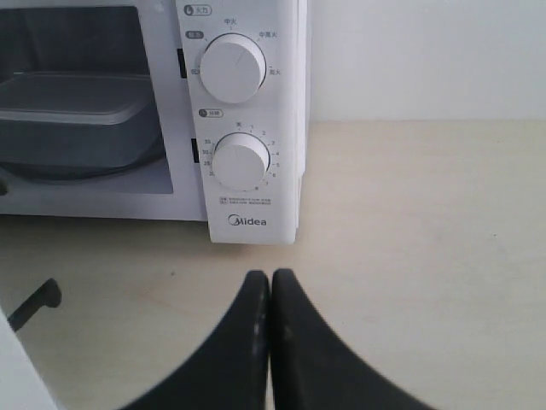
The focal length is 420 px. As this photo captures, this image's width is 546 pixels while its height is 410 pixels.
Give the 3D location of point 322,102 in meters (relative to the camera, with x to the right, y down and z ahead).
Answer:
(0.081, -0.133, 0.667)

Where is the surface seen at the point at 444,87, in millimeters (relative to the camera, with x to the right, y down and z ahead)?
(257, -147, 630)

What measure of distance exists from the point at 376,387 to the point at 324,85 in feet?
2.034

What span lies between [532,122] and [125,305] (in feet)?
2.037

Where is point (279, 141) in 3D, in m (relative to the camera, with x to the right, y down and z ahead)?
(0.006, -0.036, 0.333)

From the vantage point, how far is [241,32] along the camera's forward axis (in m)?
0.290

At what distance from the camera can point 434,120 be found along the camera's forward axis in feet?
2.165

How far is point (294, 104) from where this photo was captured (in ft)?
1.052

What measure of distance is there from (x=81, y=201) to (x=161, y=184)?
9.1 centimetres

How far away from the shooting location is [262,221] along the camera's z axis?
0.376 metres

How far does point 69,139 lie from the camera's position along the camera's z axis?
1.508 feet

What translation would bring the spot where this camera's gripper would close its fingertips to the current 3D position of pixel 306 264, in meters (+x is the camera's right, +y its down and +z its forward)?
(0.033, 0.042, 0.277)

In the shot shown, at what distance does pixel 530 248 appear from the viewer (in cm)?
40.3

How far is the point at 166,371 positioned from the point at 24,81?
439mm

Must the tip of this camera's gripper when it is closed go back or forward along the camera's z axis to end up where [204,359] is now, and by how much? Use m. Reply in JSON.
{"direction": "back", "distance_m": 0.047}

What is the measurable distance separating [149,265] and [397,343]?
23.3cm

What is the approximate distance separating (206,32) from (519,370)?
32.1 cm

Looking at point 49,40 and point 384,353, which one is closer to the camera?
point 384,353

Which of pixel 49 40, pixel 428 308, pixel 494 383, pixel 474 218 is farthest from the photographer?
pixel 49 40

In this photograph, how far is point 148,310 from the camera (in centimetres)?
35.7

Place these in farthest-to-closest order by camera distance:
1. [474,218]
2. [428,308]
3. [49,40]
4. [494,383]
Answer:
[49,40] > [474,218] > [428,308] > [494,383]

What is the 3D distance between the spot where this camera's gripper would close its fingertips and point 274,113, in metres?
0.218

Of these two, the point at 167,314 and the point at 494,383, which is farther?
the point at 167,314

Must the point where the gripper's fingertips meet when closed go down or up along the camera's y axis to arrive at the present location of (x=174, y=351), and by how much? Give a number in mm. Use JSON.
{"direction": "down", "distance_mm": 93}

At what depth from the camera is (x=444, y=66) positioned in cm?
61.4

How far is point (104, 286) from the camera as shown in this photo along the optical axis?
1.263 feet
